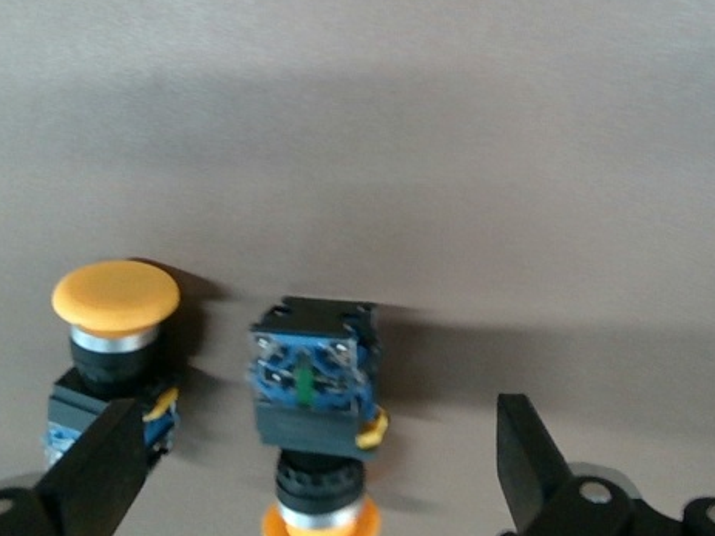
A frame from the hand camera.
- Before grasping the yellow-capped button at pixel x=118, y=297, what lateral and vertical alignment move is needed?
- left by 6.9 centimetres / up by 2.3 centimetres
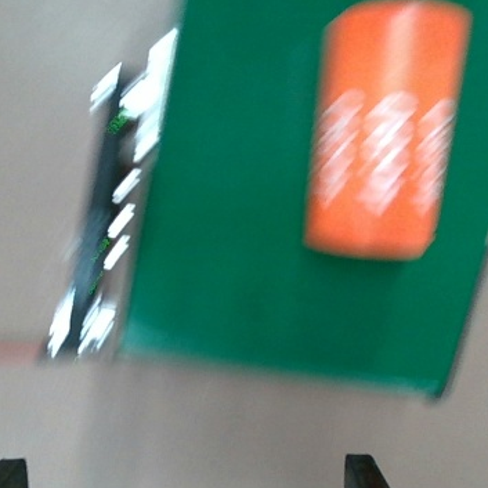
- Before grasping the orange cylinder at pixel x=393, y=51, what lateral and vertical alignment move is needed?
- right by 7.0 centimetres / up by 13.6 centimetres
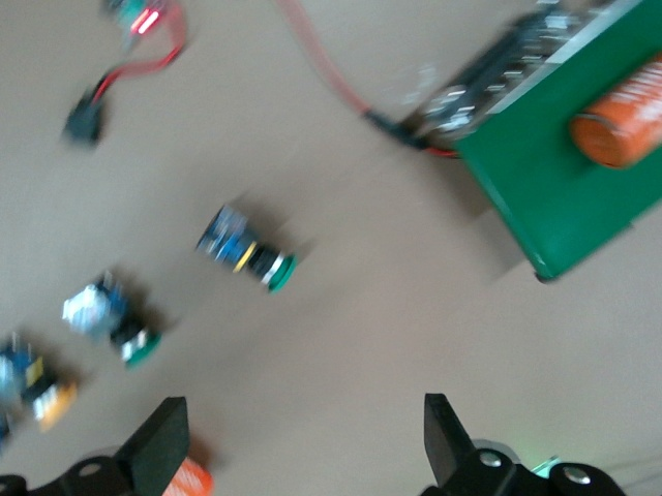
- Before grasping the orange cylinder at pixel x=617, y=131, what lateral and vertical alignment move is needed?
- right by 19.6 centimetres / up by 13.3 centimetres
